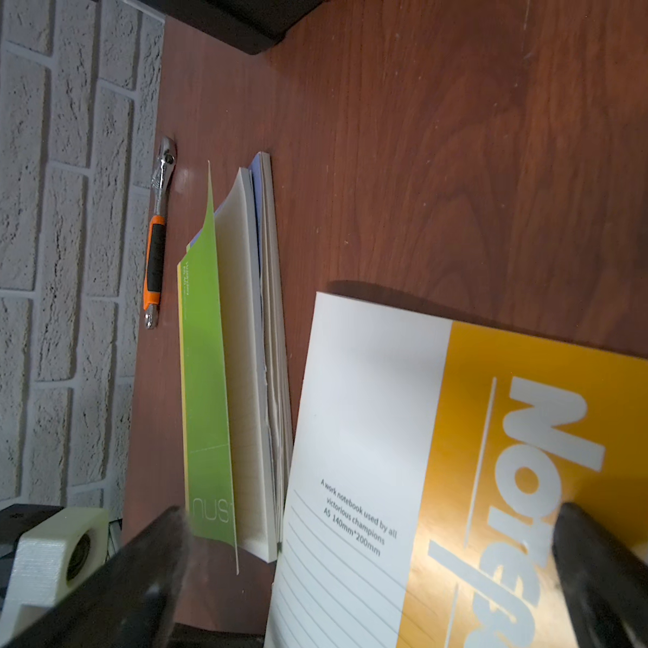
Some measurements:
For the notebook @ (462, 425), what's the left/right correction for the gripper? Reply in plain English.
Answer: The TCP must translate sideways to align with the notebook @ (462, 425), by 28 mm right.
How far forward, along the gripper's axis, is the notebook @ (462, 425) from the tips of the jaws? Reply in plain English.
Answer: Measured along the approach axis, the fingertips are short of the notebook @ (462, 425) by 31 mm.
